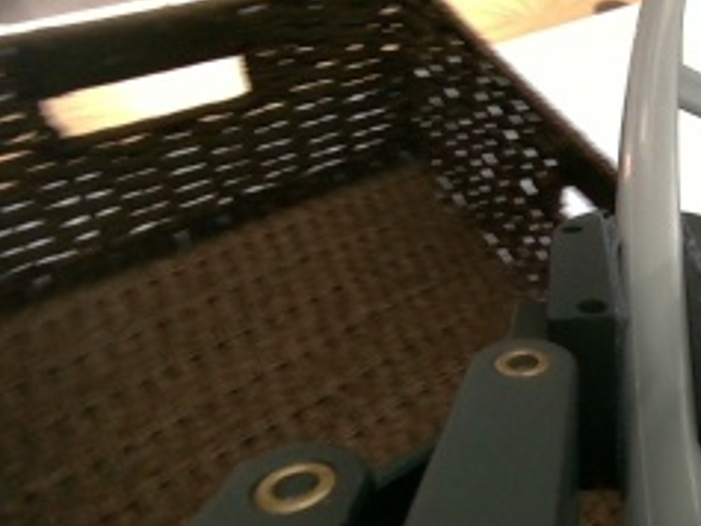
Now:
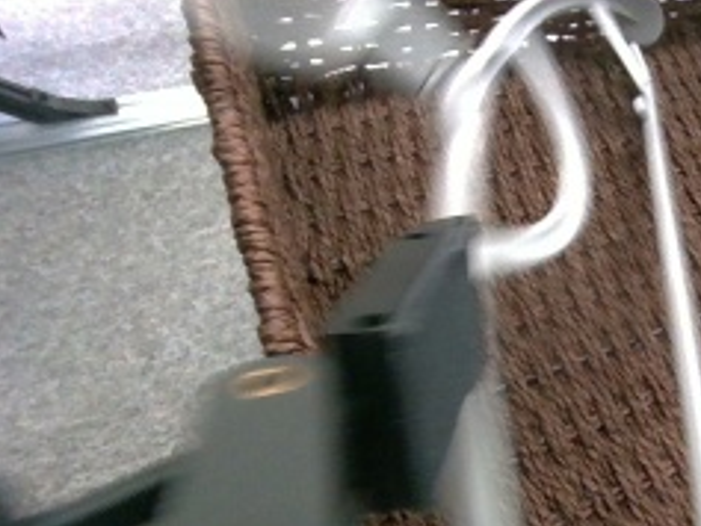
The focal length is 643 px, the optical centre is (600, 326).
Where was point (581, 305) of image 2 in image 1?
hidden
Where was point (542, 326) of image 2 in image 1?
hidden
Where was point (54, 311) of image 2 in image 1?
out of view
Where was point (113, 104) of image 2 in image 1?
out of view
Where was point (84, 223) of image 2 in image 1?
out of view
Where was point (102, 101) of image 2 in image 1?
out of view
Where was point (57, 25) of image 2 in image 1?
out of view
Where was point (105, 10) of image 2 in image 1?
out of view
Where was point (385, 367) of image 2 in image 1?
on the gripper
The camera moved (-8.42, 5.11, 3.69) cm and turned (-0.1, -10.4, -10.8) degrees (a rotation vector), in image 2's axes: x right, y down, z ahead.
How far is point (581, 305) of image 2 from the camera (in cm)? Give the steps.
Match in image 1: hidden, so can't triangulate
Estimated depth ≈ 26.5 cm
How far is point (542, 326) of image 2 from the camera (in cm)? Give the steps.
Match in image 1: hidden, so can't triangulate
Estimated depth ≈ 25.6 cm
